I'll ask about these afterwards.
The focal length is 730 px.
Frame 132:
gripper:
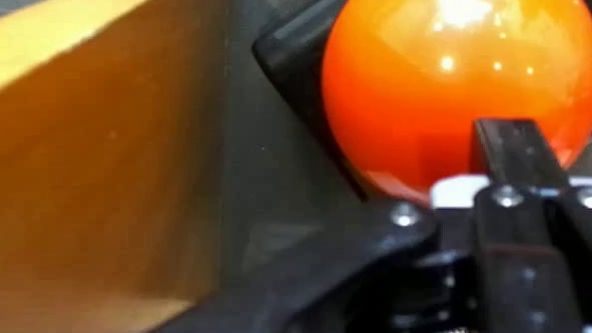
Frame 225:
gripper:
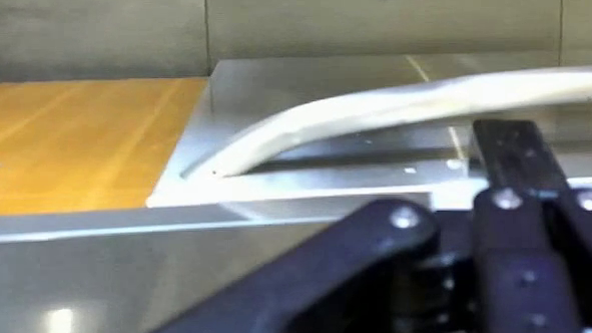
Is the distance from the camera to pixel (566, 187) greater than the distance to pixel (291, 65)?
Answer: no
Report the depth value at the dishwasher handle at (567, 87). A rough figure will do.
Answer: 45 cm, roughly.
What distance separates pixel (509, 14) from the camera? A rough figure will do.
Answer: Approximately 113 cm.
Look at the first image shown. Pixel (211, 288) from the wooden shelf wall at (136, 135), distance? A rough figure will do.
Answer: Straight line: 16 cm.
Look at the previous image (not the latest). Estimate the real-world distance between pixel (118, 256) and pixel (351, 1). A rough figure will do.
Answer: I'd say 10 cm.
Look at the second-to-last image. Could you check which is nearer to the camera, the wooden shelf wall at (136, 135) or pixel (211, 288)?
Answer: The nearer one is the wooden shelf wall at (136, 135).
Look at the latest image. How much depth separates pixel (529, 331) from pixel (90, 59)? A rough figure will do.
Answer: Around 106 cm, I think.
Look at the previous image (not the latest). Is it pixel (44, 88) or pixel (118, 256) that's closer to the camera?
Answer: Pixel (44, 88), I think.
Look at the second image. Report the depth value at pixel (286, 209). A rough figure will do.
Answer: Approximately 40 cm.
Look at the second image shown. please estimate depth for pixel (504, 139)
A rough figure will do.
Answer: That's 15 cm.
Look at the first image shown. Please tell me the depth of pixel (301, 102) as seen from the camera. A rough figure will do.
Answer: 24 cm or so.
